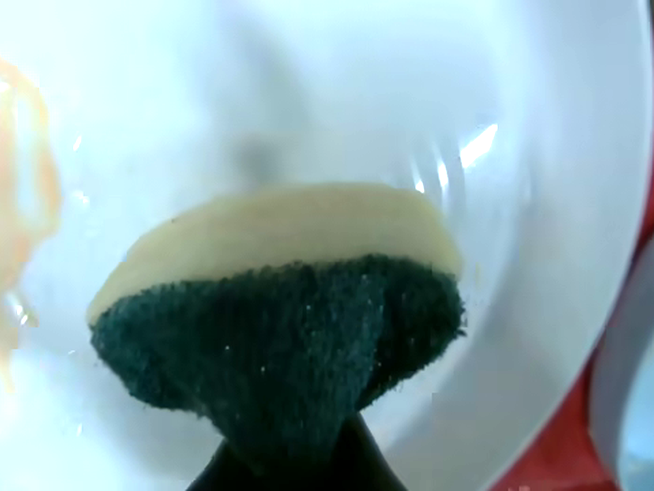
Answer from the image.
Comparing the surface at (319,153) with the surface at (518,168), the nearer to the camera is the surface at (319,153).
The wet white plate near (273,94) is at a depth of 9.3 centimeters.
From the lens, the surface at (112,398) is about 10.1 centimeters away.
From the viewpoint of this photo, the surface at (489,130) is 11.7 centimeters away.
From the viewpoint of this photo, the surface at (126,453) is 10.7 centimeters away.
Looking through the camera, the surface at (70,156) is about 8.2 centimeters away.
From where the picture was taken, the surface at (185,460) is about 11.3 centimeters away.
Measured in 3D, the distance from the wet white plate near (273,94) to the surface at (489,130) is 5.9 centimeters.
